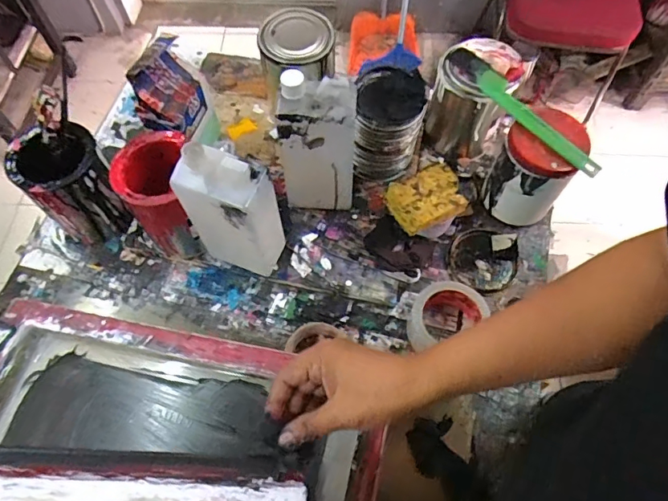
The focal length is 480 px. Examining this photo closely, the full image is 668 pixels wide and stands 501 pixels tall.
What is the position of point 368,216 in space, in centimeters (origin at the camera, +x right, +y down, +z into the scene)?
(5.1, -5.1, 71.5)

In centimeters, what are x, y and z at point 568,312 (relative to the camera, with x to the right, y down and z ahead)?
(18.7, 4.9, 38.1)

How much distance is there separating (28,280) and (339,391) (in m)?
0.535

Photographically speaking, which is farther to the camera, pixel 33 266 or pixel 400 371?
pixel 33 266

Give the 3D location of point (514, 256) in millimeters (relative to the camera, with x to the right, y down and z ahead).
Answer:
(262, 9, 697)

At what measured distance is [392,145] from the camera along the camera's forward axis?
25.99 inches

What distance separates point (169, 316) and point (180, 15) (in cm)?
199.1

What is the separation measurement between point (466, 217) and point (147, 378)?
19.42 inches

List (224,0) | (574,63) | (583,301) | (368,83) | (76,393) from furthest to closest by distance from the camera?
1. (224,0)
2. (574,63)
3. (368,83)
4. (76,393)
5. (583,301)

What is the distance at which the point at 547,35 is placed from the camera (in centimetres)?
149.7

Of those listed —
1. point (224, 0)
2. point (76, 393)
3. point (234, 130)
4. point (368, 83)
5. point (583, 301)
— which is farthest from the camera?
point (224, 0)

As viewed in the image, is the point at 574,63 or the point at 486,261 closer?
the point at 486,261

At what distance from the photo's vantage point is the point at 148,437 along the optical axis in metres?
0.559

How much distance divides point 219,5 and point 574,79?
5.076 feet

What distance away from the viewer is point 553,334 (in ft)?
1.264

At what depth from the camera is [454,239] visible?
70.6 cm

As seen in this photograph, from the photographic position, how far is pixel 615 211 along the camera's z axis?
189.9 centimetres

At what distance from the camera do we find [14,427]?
1.878 ft

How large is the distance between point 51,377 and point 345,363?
0.431 metres

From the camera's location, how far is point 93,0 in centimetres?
200.6

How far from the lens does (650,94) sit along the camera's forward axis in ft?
6.085

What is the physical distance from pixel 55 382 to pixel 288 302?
31.1 centimetres

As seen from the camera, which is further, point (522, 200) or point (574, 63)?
point (574, 63)
